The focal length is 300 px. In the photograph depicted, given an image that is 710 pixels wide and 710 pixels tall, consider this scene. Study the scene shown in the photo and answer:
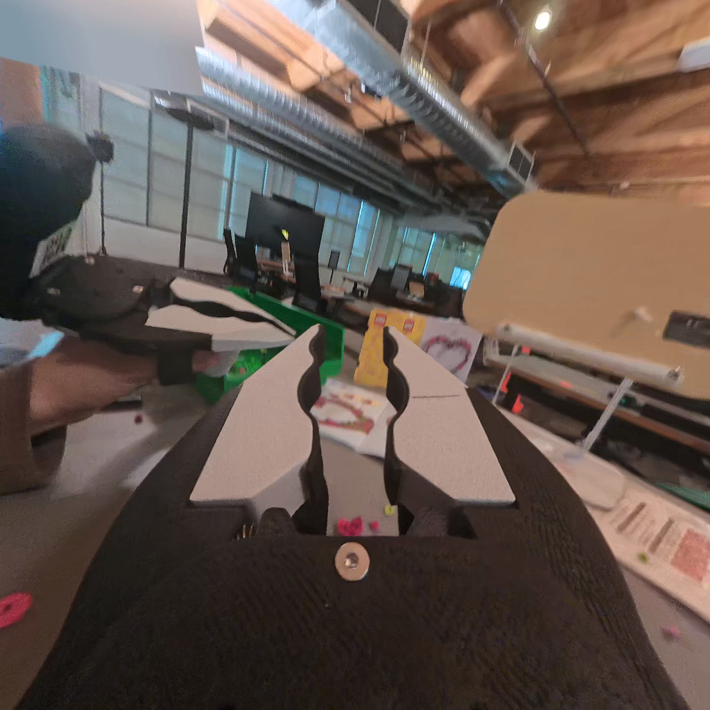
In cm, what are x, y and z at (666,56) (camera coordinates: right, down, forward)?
(243.7, -233.0, 232.7)

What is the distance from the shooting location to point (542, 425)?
284.5 cm

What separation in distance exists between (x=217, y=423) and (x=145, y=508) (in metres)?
0.025

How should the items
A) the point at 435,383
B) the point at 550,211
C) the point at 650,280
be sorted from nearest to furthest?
1. the point at 435,383
2. the point at 650,280
3. the point at 550,211

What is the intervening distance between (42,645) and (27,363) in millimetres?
163

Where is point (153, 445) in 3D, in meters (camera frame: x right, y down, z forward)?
(-0.190, 0.085, 0.280)

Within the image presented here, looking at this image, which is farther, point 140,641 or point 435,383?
point 435,383

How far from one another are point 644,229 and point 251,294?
2.120 feet

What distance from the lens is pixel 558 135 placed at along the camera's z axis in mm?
3937

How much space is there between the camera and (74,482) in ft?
0.739

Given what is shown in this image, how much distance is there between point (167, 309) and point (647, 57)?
159.15 inches

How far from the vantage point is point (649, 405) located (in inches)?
48.94

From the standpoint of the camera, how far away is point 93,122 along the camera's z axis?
4.866 meters

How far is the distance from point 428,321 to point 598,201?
0.294 m

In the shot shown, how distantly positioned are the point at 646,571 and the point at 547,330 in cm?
28.4

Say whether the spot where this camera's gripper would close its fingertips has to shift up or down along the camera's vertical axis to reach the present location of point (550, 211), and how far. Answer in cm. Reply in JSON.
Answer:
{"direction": "up", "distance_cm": 20.6}

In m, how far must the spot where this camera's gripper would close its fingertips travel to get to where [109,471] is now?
0.243

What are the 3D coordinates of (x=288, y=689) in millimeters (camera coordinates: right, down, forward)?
(-8, 43, 38)

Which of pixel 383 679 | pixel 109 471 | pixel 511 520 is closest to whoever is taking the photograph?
pixel 383 679

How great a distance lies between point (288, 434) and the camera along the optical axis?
0.079m

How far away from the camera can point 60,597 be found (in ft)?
0.522

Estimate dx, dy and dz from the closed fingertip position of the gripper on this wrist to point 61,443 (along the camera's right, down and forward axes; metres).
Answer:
(-0.240, 0.086, 0.091)

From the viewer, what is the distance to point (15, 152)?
0.444 ft

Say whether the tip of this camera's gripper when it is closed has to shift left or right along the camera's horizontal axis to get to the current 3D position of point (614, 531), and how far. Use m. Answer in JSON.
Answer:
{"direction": "right", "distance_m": 0.277}

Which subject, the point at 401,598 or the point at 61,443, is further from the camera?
the point at 61,443

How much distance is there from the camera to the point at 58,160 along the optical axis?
0.142m

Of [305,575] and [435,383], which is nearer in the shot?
[305,575]
